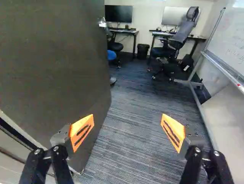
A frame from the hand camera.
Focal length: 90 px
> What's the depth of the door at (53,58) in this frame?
Looks like 36.5 centimetres.
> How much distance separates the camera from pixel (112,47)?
Roughly 197.9 centimetres.
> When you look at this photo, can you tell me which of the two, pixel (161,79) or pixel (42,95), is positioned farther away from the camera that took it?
Pixel (161,79), it's more distant.
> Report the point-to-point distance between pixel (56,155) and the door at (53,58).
About 40.8 centimetres.
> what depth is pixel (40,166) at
Its depth is about 9.4 centimetres.
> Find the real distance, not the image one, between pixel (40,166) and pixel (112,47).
The distance is about 220.6 centimetres.
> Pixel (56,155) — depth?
9.6 centimetres, roughly.
